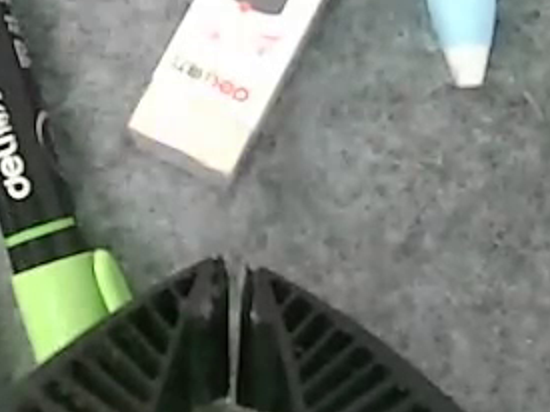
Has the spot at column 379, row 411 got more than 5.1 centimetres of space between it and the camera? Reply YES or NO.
YES

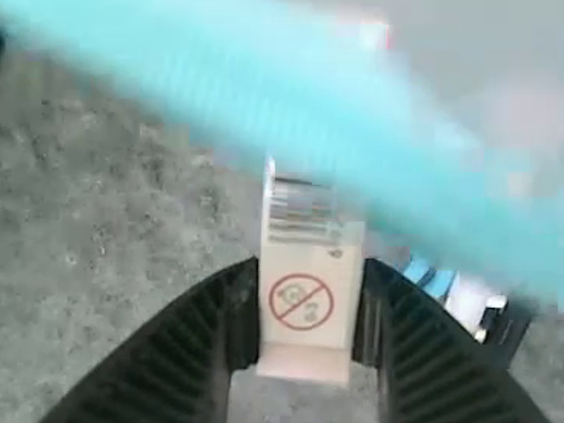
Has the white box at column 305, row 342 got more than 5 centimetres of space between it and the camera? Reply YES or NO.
YES

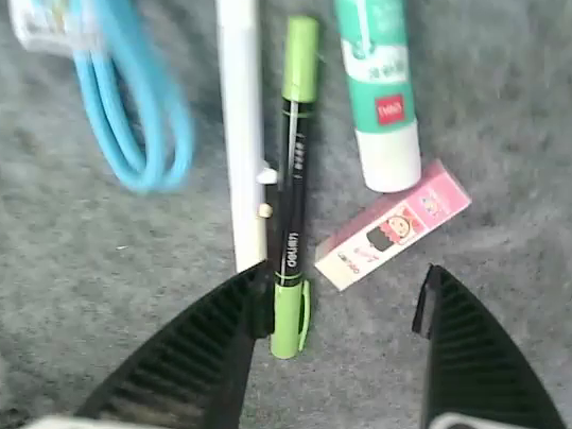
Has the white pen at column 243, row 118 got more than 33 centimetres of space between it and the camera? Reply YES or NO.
NO

